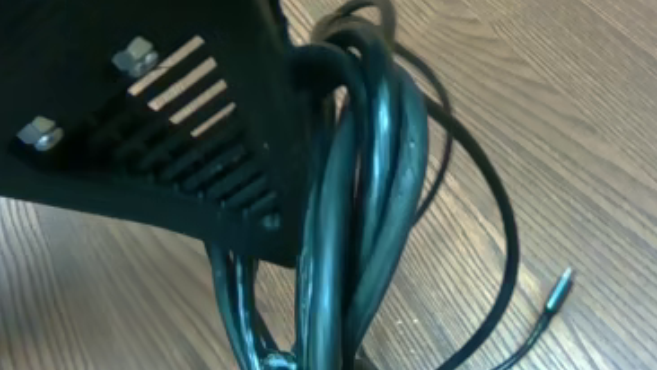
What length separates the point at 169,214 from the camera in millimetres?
110

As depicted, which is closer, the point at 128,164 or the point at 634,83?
the point at 128,164

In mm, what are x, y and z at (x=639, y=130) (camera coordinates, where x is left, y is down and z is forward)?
(-240, -42, 442)

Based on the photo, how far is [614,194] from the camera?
1.366 feet

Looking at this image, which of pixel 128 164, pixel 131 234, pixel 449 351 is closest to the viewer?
pixel 128 164

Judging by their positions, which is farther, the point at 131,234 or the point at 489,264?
the point at 131,234

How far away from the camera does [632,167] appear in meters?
0.43

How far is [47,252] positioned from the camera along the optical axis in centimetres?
43.8

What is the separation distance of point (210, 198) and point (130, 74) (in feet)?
0.11

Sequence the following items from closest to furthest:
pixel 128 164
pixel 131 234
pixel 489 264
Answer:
pixel 128 164 → pixel 489 264 → pixel 131 234

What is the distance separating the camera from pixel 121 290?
1.364 ft

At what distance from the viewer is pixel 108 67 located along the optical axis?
0.08 meters

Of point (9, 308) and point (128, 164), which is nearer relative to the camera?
point (128, 164)

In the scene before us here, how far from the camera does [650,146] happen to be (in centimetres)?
43.4

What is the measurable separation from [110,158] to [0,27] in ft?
0.10

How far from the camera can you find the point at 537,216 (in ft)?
1.36

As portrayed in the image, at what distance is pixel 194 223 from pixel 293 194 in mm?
20

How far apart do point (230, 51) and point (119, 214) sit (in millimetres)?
39

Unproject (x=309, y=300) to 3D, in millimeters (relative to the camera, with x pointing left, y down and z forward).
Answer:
(3, 18, 92)

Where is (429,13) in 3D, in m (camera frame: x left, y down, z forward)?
(-0.093, -0.157, 0.527)

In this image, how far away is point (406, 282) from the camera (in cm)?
39.8

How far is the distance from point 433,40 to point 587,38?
13.2cm

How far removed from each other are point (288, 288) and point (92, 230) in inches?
6.34
